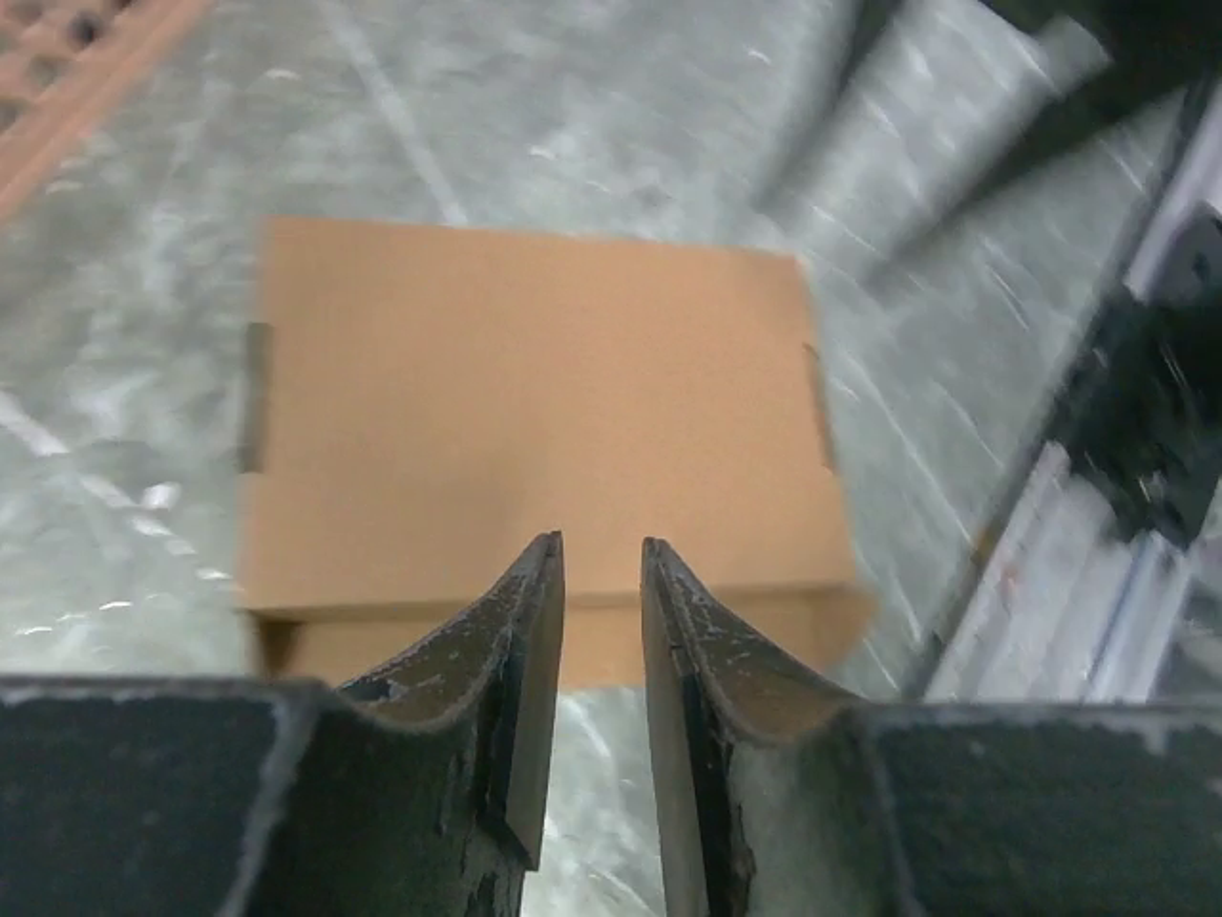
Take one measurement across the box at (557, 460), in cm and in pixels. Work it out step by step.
Real span ≈ 19.7 cm
Edges: (248, 446), (836, 473)
Span in the image = √((836 - 248)² + (473 - 446)²) = 589 px
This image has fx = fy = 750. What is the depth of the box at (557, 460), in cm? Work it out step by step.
Distance = focal length · real span / span in the image = 750 · 19.7 / 589 = 25.1 cm
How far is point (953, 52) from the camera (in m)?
0.411
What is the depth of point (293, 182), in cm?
28.9
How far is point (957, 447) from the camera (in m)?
0.330
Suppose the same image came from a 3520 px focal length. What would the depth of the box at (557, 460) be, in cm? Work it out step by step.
Distance = focal length · real span / span in the image = 3520 · 19.7 / 589 = 117.7 cm
